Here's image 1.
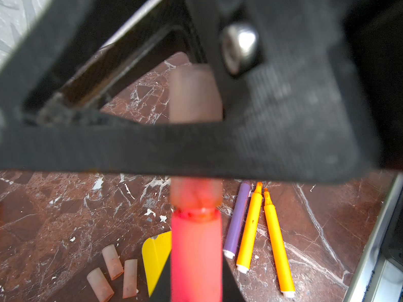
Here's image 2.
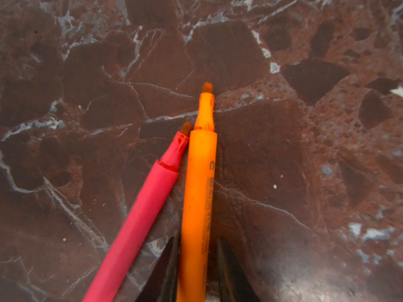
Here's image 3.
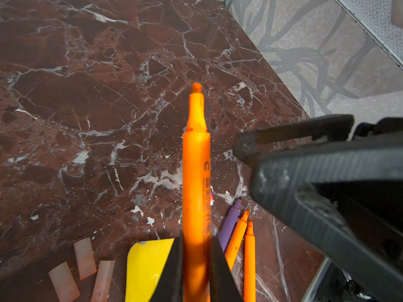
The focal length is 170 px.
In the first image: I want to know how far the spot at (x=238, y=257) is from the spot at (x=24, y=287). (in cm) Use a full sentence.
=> Measured in 3D, the distance from the spot at (x=238, y=257) to the spot at (x=24, y=287) is 27.4 cm.
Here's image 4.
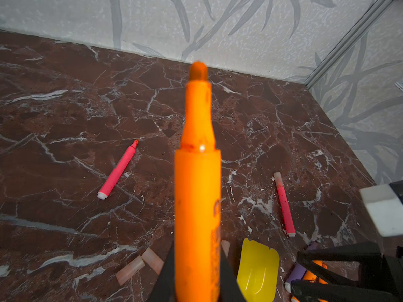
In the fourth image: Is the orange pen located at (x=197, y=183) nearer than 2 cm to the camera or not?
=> No.
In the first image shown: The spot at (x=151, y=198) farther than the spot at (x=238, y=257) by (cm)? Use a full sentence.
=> Taking the spot at (x=238, y=257) as the reference, the spot at (x=151, y=198) is farther away by 4.8 cm.
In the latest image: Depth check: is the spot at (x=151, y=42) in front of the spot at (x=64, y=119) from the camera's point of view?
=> No.
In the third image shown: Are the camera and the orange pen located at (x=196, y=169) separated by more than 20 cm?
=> No.
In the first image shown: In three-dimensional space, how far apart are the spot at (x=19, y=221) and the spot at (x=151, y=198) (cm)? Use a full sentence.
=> Going straight from the spot at (x=19, y=221) to the spot at (x=151, y=198) covers 19.8 cm.
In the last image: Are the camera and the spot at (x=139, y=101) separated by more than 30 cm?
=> Yes.
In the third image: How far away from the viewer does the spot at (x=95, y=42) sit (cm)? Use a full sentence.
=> The depth at the spot at (x=95, y=42) is 32.0 cm.
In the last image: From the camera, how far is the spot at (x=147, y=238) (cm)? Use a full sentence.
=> From where the picture was taken, the spot at (x=147, y=238) is about 27.0 cm away.
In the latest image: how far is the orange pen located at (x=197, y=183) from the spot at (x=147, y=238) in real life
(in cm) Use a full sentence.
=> The segment joining the spot at (x=147, y=238) and the orange pen located at (x=197, y=183) has a length of 26.4 cm.
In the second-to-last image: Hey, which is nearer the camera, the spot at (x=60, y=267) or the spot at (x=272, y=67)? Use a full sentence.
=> Comparing how far the spot at (x=60, y=267) and the spot at (x=272, y=67) are from the camera, the nearer is the spot at (x=60, y=267).
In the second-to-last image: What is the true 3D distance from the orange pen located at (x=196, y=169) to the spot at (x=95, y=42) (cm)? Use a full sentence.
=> The orange pen located at (x=196, y=169) and the spot at (x=95, y=42) sit about 36.7 cm from each other.
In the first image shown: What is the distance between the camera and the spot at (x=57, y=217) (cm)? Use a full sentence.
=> The camera sees the spot at (x=57, y=217) at a depth of 25.6 cm.
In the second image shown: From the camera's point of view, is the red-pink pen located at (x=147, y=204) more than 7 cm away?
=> Yes.
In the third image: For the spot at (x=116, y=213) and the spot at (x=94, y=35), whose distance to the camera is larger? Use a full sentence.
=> Between the spot at (x=116, y=213) and the spot at (x=94, y=35), the one lying at greater depth is the spot at (x=94, y=35).
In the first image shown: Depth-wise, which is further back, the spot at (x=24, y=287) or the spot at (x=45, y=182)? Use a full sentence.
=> Of the spot at (x=24, y=287) and the spot at (x=45, y=182), the more remote from the camera is the spot at (x=45, y=182).
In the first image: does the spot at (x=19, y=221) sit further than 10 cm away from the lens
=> Yes.
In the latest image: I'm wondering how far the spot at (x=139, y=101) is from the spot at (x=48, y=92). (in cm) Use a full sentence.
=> The distance separating the spot at (x=48, y=92) and the spot at (x=139, y=101) is roughly 17.5 cm.
